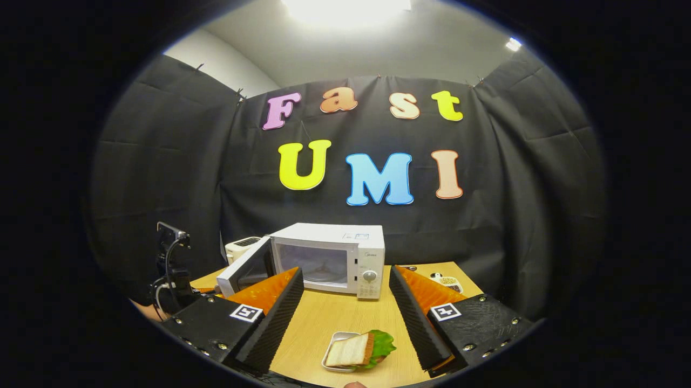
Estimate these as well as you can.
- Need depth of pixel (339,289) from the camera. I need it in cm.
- Roughly 52.4 cm.
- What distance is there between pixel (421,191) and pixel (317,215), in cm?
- Roughly 56.6 cm.
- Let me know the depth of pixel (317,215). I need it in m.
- Roughly 0.918 m.
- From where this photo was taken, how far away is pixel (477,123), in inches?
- Roughly 29.9 in.
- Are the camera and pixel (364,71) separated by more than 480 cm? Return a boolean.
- False
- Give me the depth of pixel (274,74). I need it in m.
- Roughly 1.828 m.
